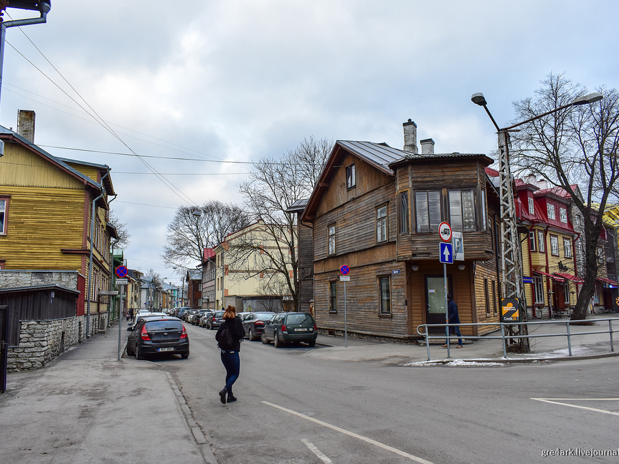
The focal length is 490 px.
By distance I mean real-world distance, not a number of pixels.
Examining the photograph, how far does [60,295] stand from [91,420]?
10387 mm

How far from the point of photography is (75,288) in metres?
22.9

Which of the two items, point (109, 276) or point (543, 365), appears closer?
point (543, 365)

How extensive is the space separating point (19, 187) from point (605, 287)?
48.3 metres

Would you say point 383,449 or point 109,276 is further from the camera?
point 109,276

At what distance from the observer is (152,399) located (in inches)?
357

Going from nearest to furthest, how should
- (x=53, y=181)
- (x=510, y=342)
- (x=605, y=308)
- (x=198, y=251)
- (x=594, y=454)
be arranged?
(x=594, y=454), (x=510, y=342), (x=53, y=181), (x=605, y=308), (x=198, y=251)

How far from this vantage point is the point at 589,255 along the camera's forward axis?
26.6 m

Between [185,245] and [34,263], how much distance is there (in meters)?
33.7

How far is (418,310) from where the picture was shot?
62.6ft

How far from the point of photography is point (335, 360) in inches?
612

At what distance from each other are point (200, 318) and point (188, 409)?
38.0 m

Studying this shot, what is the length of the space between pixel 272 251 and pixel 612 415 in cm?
4931

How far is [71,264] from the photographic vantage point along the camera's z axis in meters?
23.4

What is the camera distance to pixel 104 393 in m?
9.78

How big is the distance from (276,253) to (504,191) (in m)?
37.6

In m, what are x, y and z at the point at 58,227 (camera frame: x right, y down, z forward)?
(-12.05, -0.23, 23.45)

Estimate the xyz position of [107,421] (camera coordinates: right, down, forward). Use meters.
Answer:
(-3.02, 2.84, 7.32)

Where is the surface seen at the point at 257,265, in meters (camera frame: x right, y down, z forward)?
(-5.66, 3.72, 53.93)

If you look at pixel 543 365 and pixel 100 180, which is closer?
pixel 543 365

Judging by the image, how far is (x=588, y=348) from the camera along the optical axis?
585 inches

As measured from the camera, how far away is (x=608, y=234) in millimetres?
47372

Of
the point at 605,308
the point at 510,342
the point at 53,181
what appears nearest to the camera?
the point at 510,342
